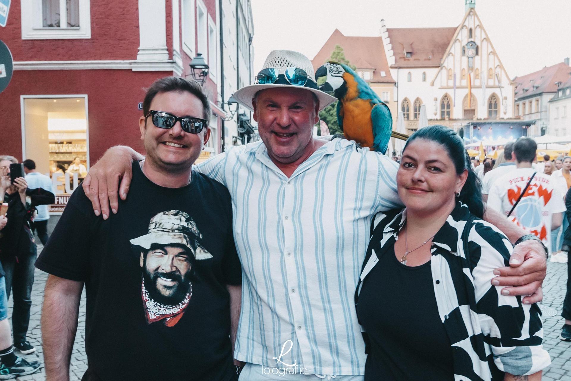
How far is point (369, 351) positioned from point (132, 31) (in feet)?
27.8

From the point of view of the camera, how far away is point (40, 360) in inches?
155

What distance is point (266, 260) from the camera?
1.86m

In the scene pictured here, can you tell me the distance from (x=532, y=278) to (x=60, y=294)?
177 centimetres

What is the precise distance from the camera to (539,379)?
1.46 meters

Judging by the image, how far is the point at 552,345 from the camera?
440 centimetres

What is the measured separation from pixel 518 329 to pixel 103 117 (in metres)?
8.64

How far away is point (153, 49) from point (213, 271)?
7.65 meters

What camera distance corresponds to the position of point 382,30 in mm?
52250

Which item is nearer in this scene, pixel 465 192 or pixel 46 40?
pixel 465 192

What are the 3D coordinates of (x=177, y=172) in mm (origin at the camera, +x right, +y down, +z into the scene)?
(-466, -79, 1827)

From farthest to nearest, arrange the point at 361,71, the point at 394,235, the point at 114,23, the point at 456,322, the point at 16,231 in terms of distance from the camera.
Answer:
the point at 361,71, the point at 114,23, the point at 16,231, the point at 394,235, the point at 456,322

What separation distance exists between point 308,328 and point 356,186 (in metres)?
0.65

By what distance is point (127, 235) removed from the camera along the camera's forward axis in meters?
1.71

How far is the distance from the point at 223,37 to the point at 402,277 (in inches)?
564

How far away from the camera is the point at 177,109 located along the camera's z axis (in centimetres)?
185

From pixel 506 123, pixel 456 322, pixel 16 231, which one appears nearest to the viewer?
pixel 456 322

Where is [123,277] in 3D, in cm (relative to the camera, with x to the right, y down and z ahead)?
(-65, 35, 168)

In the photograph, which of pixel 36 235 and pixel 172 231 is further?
pixel 36 235

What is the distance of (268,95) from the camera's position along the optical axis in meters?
1.97

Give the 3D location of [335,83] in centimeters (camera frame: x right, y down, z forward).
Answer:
(30, -64, 253)

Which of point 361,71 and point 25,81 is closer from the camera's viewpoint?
point 25,81

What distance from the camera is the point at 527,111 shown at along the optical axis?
63.4 metres
